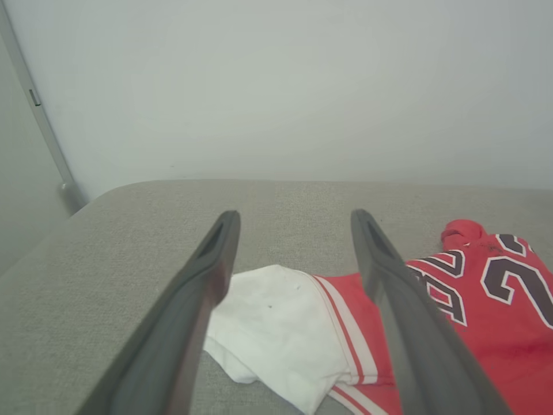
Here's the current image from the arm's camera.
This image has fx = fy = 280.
the sleeve at (278, 312) distance from lens: 0.220 m.
the surface at (245, 140) distance from lens: 0.658 m.
the surface at (29, 202) distance from lens: 0.652 m.
the surface at (287, 216) distance from lens: 0.384 m.
the surface at (139, 35) distance from lens: 0.563 m.
